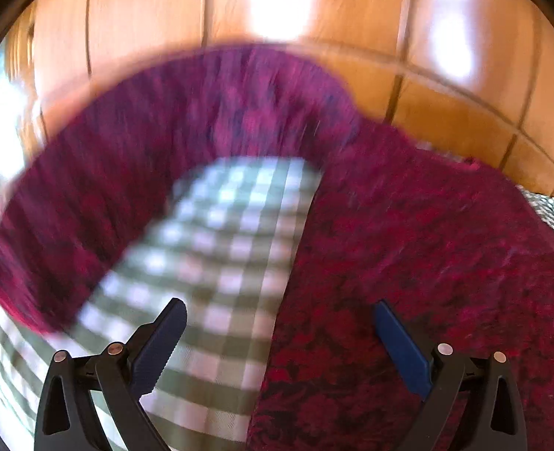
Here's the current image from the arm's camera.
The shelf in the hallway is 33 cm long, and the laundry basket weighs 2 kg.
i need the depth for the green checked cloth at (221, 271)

149 mm

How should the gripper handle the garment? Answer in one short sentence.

Pinch a small fold of the fabric gently and lift it slowly so it doesn't snag or stretch.

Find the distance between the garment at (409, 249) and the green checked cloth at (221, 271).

127 mm

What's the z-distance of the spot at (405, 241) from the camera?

137 mm

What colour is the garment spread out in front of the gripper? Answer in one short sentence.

The garment is dark red, close to maroon.

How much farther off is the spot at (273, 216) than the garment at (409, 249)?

57 mm

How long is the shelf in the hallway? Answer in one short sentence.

The shelf in the hallway is 33 cm long.

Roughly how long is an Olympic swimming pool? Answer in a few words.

About 50 metres

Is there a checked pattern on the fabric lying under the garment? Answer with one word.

Yes

